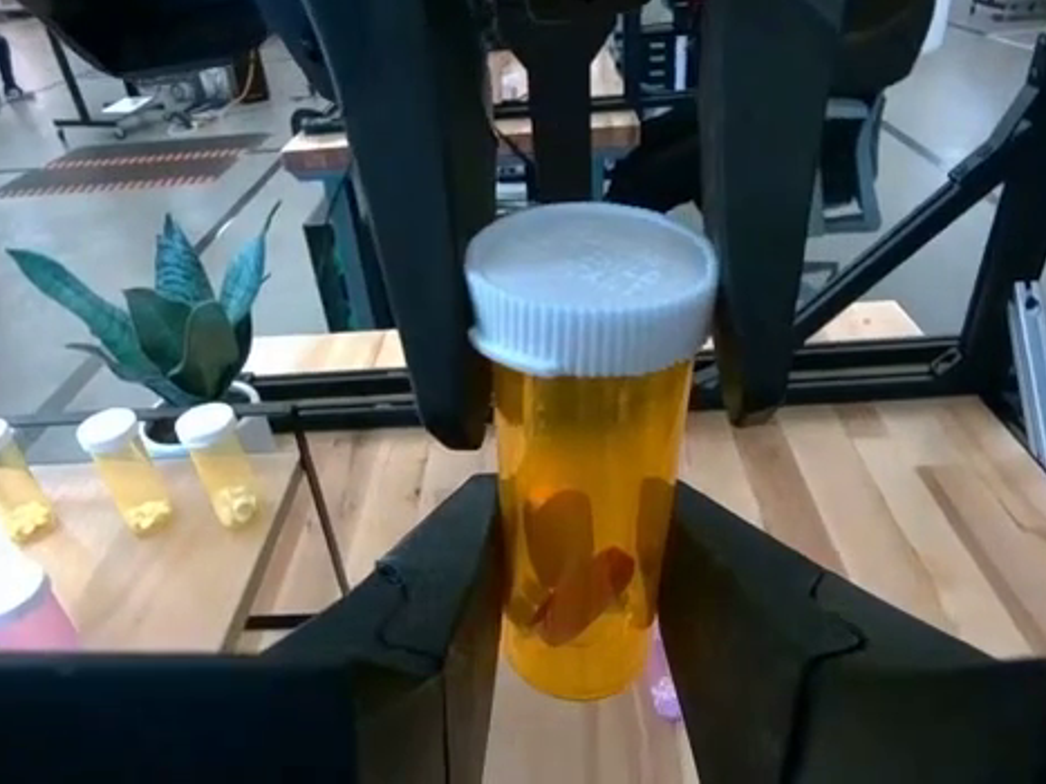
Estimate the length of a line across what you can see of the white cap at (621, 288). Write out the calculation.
True size ≈ 2.6 cm
Opposite edges: (469, 288), (715, 288)
Size in pixels = 715 − 469 = 246 px
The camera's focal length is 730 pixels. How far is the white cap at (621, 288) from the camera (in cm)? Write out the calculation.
Distance = focal length × true size ÷ size in pixels = 730 × 2.6 ÷ 246 = 7.7 cm
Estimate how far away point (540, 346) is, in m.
0.075
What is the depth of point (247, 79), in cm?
554.7
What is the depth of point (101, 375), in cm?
250.8
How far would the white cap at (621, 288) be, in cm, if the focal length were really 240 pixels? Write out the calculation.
Distance = focal length × true size ÷ size in pixels = 240 × 2.6 ÷ 246 = 2.5 cm
